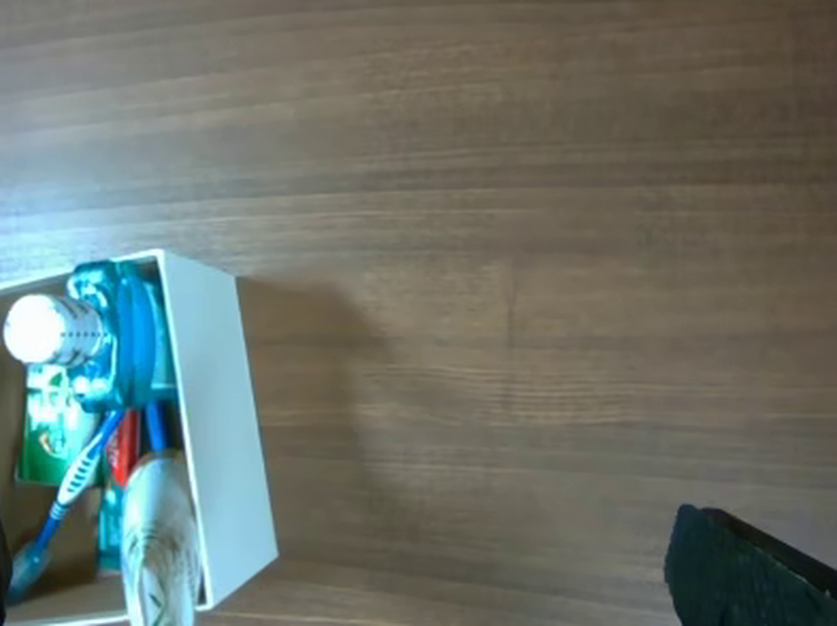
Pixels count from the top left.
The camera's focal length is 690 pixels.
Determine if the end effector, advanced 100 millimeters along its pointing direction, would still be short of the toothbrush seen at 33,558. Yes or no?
Yes.
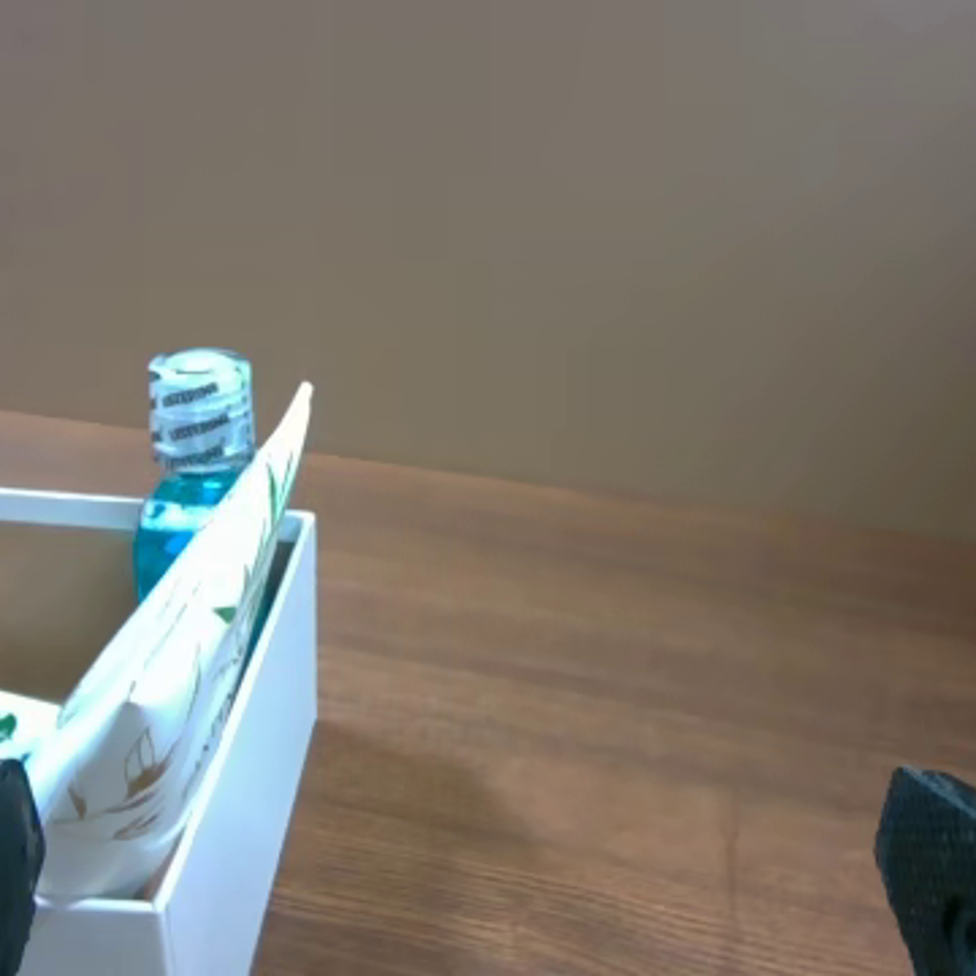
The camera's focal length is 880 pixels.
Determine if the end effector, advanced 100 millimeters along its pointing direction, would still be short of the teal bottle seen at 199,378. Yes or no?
Yes.
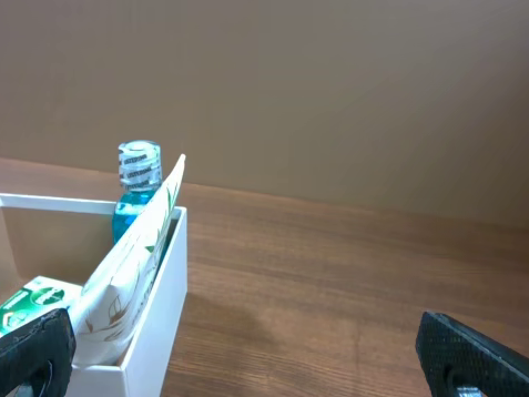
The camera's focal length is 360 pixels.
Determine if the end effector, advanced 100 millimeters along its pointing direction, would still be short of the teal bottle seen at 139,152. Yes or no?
Yes.
